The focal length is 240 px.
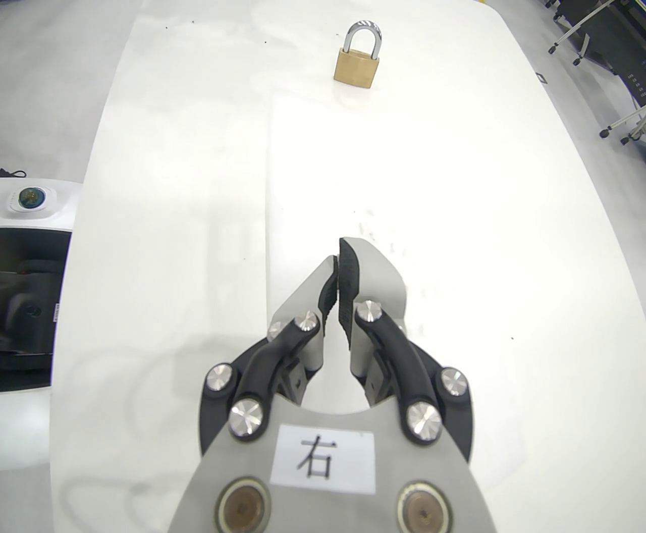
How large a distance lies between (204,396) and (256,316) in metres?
0.111

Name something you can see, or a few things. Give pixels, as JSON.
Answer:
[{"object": "steel shackle", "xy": [365, 32]}]

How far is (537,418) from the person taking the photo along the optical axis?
190mm

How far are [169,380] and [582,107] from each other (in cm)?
309.6

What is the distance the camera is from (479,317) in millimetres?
208

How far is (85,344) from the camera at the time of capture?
0.497 ft

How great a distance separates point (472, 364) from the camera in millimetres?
194

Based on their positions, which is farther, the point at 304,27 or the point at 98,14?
the point at 98,14

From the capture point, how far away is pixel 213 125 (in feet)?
0.732

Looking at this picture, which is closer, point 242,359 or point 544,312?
point 242,359

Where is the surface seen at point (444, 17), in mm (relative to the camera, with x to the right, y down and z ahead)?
(190, -387, 368)

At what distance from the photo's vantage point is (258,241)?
0.194m

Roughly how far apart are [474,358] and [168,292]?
243 millimetres

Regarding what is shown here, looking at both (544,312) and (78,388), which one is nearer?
(78,388)

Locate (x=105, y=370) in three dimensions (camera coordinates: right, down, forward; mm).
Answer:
(-146, 76, 149)

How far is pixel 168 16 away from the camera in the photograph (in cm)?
26.4

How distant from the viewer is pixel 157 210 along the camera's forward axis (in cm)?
18.9

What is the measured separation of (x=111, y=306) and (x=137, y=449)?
95 millimetres
